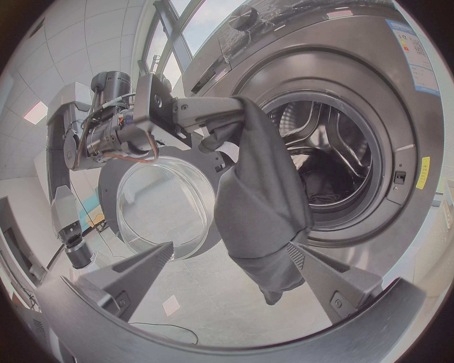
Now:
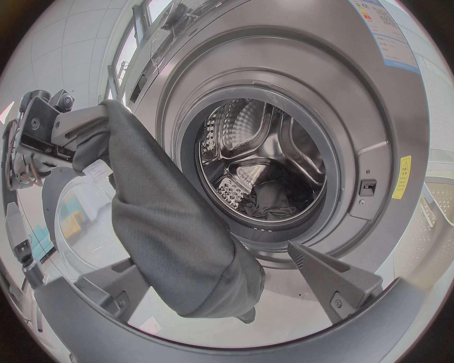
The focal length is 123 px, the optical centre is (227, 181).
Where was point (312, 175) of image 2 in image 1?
[354, 167]
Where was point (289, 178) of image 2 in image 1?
[332, 168]
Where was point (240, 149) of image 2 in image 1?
[286, 139]
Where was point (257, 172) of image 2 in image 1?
[300, 161]
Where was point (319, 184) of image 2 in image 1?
[359, 176]
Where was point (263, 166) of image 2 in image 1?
[306, 156]
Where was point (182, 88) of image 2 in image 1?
[257, 85]
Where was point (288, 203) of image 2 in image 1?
[332, 190]
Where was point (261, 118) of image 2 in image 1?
[310, 113]
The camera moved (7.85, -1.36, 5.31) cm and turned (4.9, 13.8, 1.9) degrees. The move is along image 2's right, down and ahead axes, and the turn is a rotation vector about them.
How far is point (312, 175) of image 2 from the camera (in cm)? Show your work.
Same point in image 1: (354, 167)
Lens distortion: too large to triangulate
Estimated depth ~ 39.4 cm
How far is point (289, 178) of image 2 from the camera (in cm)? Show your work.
Same point in image 1: (332, 168)
Lens distortion: too large to triangulate
Estimated depth ~ 42.7 cm
